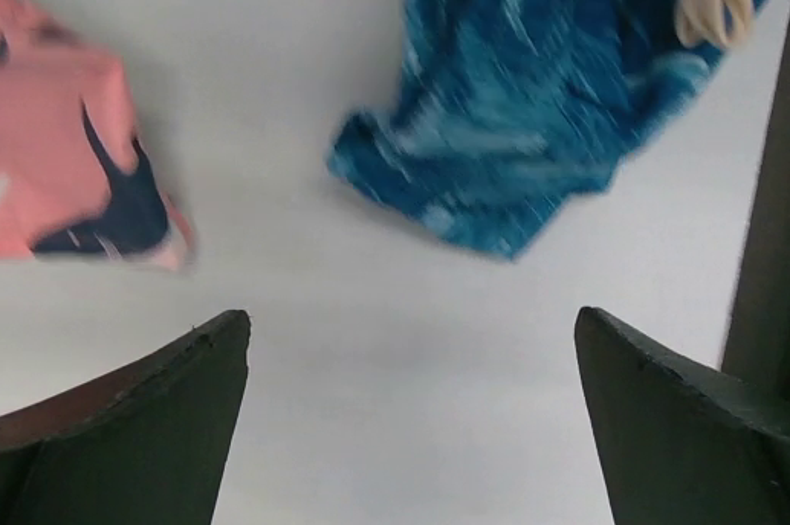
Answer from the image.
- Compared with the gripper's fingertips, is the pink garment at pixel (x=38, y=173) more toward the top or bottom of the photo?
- The pink garment at pixel (x=38, y=173) is nearer the top of the photo than the gripper's fingertips.
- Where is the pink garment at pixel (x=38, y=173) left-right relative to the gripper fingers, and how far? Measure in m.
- For the pink garment at pixel (x=38, y=173): 0.16 m left.
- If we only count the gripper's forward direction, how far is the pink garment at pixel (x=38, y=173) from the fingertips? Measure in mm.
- Something like 110 mm.
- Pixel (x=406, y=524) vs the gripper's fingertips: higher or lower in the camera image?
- In the camera image, pixel (x=406, y=524) appears lower than the gripper's fingertips.
